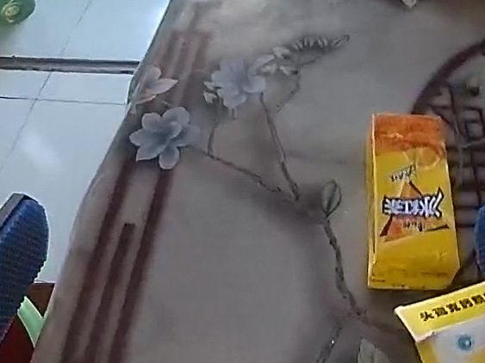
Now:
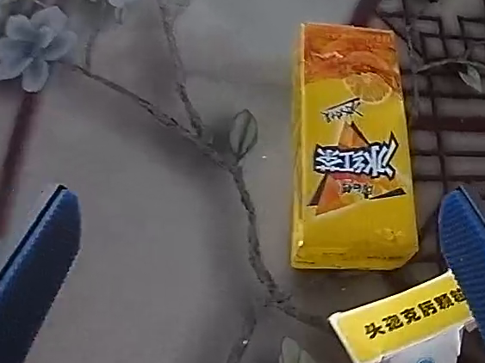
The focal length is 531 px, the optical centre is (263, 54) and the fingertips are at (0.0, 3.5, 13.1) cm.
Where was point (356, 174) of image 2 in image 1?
[413, 215]
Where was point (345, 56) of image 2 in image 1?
[404, 136]
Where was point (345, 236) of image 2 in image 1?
[404, 255]
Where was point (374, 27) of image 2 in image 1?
[427, 115]
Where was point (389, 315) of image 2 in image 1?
[438, 307]
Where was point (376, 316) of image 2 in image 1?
[428, 307]
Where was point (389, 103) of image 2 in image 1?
[437, 167]
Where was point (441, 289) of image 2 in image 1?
[477, 291]
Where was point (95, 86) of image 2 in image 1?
[216, 164]
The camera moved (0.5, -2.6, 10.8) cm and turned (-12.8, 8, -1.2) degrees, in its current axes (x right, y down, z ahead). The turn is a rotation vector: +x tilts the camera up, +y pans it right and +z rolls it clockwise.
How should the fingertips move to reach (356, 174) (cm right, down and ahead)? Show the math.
Same point in image 1: (413, 215)
Lens distortion: too large to triangulate
Estimated depth ≈ 24.6 cm
Right of the camera ≈ 4.5 cm
Down from the camera ≈ 5.7 cm
Offset = (right, down, depth) - fingertips = (4.5, 5.7, 24.6) - (0.0, 3.5, 13.1) = (4.5, 2.2, 11.5) cm
Between the fingers? no
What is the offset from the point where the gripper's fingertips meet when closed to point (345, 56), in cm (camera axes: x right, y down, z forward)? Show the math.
Same point in image 1: (404, 136)
Lens distortion: too large to triangulate
Estimated depth ≈ 28.9 cm
Right of the camera = (x - centre x) · depth / focal length = (345 - 263) · 28.9 / 531 = 4.5 cm
Down from the camera = (y - centre y) · depth / focal length = (56 - 54) · 28.9 / 531 = 0.1 cm
Offset = (right, down, depth) - fingertips = (4.5, 0.1, 28.9) - (0.0, 3.5, 13.1) = (4.5, -3.4, 15.8) cm
Between the fingers? no
